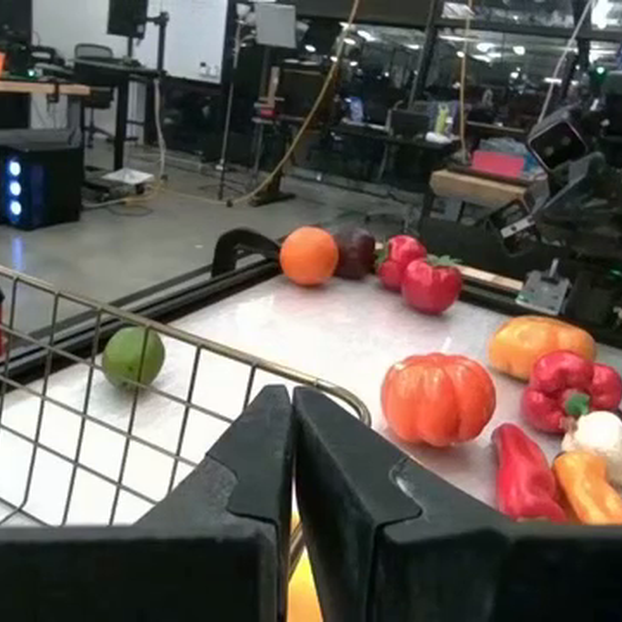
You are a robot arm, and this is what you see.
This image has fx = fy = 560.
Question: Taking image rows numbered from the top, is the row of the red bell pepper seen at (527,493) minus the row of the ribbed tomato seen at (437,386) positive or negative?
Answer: positive

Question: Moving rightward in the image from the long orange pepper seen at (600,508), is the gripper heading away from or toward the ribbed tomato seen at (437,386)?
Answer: away from

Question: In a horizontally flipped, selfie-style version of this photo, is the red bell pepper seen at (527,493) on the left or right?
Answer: left

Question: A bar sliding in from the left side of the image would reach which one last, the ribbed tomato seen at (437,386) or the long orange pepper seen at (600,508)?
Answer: the long orange pepper

